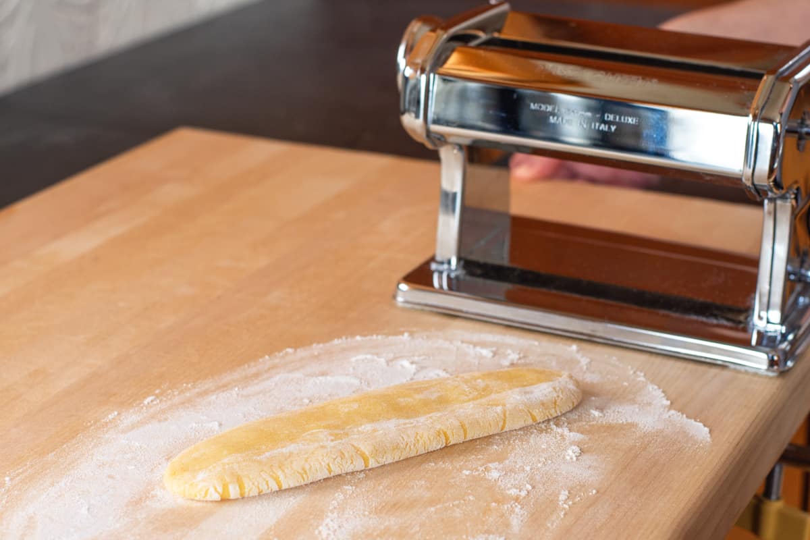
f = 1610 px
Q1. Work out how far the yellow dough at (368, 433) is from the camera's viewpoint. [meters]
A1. That's 0.701 m.

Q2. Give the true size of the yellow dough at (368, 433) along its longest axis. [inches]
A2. It's about 7.3 in long.

